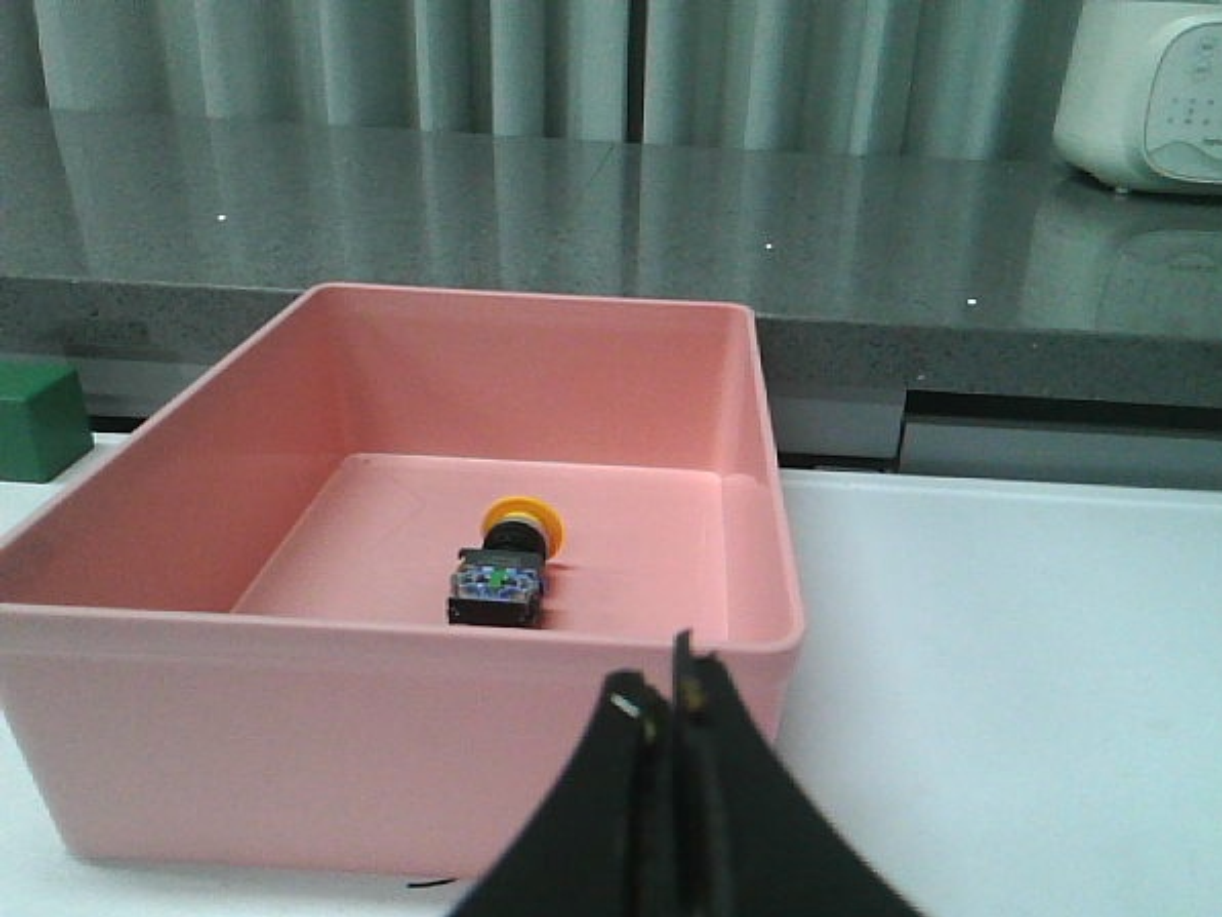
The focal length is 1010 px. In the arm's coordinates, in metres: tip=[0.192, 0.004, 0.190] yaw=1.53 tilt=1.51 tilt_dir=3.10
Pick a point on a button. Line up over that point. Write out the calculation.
Button: pixel (503, 569)
Where the gripper would land: below the picture
Gap right in the picture: about -0.067 m
Gap up in the picture: about 0.283 m
Picture right, in the arm's axes = (cos(yaw), sin(yaw)) = (cos(1.53), sin(1.53)) = (0.041, 0.999)
Picture up, in the arm's axes = (-sin(yaw), cos(yaw)) = (-0.999, 0.041)
Move = gap right * picture right + gap up * picture up = -0.067 * (0.041, 0.999) + 0.283 * (-0.999, 0.041) = (-0.285, -0.055) m
Target = tip + move = (0.192, 0.004) + (-0.285, -0.055) = (-0.093, -0.051) m
Length of the move = sqrt((-0.285)^2 + (-0.055)^2) = 0.290 m
Lined up before the move (within 0.02 m)? 0.290 >= 0.02, so no
